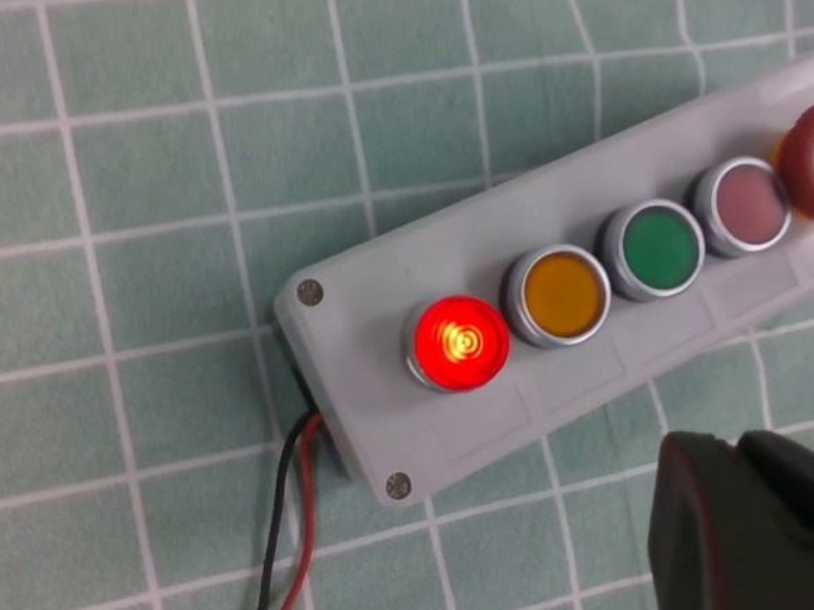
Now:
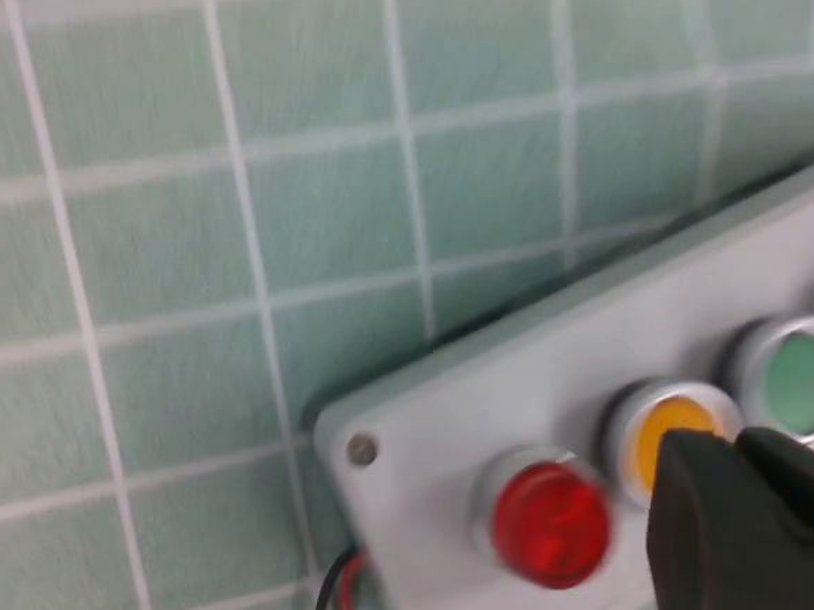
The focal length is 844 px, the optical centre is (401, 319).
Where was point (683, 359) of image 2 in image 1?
[566, 237]
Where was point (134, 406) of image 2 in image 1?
[124, 298]
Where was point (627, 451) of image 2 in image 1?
[519, 299]
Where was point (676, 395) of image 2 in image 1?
[554, 252]
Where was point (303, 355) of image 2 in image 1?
[267, 259]
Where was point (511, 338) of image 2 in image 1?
[429, 215]
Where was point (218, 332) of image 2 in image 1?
[195, 238]
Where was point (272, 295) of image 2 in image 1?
[241, 211]
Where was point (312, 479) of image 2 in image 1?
[274, 365]
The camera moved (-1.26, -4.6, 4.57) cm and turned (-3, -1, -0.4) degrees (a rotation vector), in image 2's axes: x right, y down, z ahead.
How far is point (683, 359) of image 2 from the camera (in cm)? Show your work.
In image 1: (566, 237)
Lens distortion: small
Without the rotation = (566, 237) rotated by (3, 1, 0.4) degrees = (583, 193)
Parallax in y = 193 - 359 = -166 px
Pixels from centre = 193 - 319 = -126 px
Depth = (focal length * move down - pixels from centre * move ahead) / parallax = (844 * (-4.6) - (-126) * 4.57) / (-166) = (-3882.4 - (-575.82)) / (-166) = -3306.58 / (-166) = 19.9 cm
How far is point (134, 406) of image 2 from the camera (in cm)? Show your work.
In image 1: (124, 298)
Lens distortion: small
Without the rotation = (124, 298) rotated by (3, 1, 0.4) degrees = (140, 252)
Parallax in y = 252 - 406 = -154 px
Pixels from centre = 252 - 319 = -67 px
Depth = (focal length * move down - pixels from centre * move ahead) / parallax = (844 * (-4.6) - (-67) * 4.57) / (-154) = (-3882.4 - (-306.19)) / (-154) = -3576.21 / (-154) = 23.2 cm
